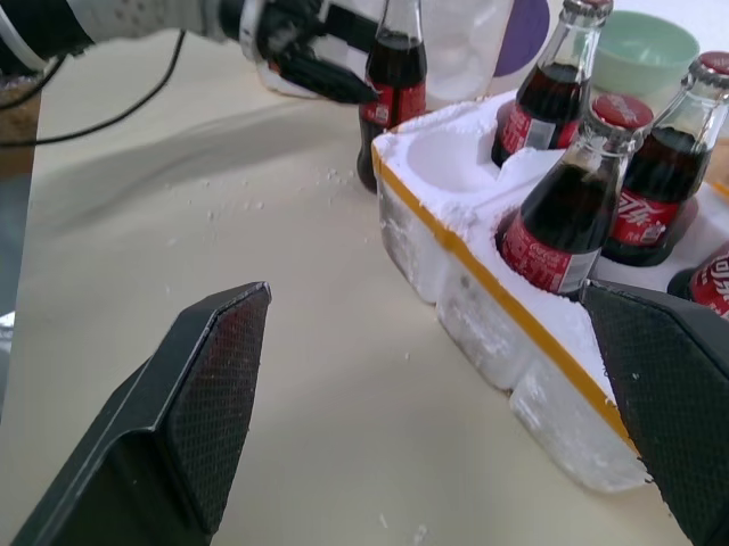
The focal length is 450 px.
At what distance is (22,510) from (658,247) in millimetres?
411

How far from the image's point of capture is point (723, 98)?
22.2 centimetres

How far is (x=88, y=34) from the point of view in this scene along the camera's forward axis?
0.320 m

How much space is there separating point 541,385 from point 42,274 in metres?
0.376

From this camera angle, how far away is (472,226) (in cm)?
26.5

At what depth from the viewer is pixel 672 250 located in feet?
0.954

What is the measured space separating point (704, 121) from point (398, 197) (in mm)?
171

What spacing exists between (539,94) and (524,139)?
0.100 ft

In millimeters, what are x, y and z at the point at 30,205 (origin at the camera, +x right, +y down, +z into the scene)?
(-299, -62, 400)

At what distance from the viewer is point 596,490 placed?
26.6 centimetres

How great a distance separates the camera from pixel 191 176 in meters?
0.429

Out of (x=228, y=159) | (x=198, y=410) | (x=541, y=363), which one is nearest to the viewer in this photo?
(x=198, y=410)

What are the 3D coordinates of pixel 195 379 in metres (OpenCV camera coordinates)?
(-0.023, 0.015, 0.063)

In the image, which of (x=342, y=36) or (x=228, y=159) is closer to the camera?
(x=342, y=36)

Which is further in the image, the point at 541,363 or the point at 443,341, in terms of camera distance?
the point at 443,341

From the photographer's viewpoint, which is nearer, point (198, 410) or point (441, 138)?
point (198, 410)

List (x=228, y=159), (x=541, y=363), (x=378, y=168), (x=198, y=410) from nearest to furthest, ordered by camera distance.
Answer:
(x=198, y=410), (x=541, y=363), (x=378, y=168), (x=228, y=159)

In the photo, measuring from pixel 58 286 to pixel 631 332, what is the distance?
1.287ft

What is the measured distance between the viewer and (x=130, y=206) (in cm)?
40.2

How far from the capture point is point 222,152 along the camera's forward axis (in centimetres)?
45.3

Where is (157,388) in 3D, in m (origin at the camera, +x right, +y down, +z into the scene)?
(-0.028, 0.016, 0.061)

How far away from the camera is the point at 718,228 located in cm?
26.7

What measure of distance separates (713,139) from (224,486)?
0.959 ft
